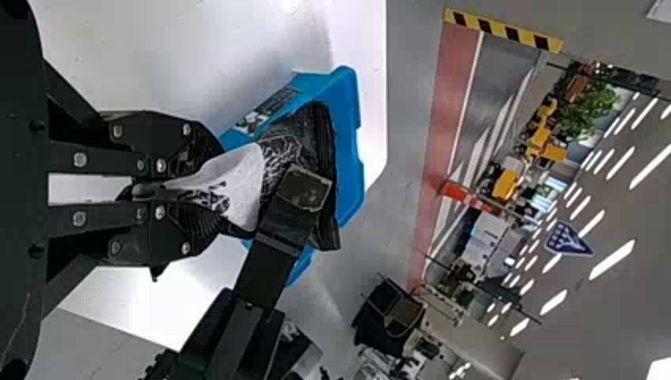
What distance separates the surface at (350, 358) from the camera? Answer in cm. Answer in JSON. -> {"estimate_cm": 541.7}
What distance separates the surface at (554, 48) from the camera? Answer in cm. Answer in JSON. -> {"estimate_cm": 210.7}
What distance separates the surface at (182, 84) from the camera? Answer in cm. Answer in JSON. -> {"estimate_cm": 34.3}
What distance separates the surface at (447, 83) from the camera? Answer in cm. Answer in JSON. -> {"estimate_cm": 322.1}
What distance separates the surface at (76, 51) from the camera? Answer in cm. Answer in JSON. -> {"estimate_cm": 26.1}
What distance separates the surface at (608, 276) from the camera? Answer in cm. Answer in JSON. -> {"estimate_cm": 489.7}
